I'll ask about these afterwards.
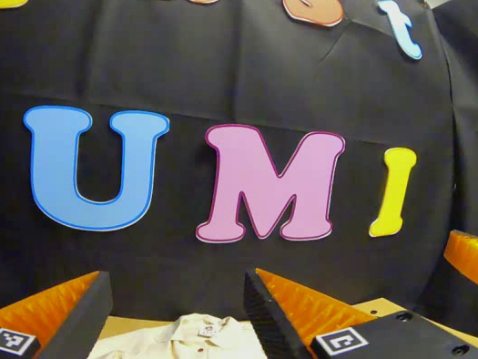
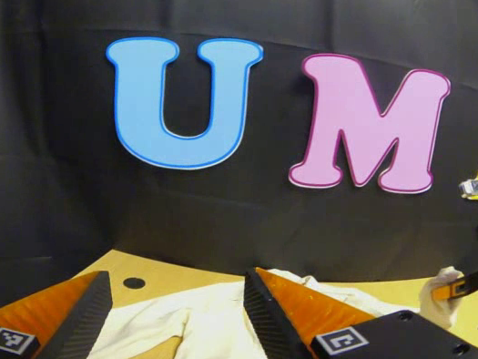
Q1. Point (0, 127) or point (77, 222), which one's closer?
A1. point (0, 127)

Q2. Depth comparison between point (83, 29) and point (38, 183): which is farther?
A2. point (38, 183)

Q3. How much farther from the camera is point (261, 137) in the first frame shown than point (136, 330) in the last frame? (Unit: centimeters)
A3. 18.8 centimetres

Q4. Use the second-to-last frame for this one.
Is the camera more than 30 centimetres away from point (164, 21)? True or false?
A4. true

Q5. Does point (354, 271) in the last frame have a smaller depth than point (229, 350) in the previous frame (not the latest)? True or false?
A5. false

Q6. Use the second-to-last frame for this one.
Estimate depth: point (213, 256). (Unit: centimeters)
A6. 70.0 centimetres

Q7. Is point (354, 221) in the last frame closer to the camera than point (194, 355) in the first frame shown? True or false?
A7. false

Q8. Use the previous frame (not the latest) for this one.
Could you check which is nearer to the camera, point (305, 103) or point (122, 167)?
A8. point (122, 167)

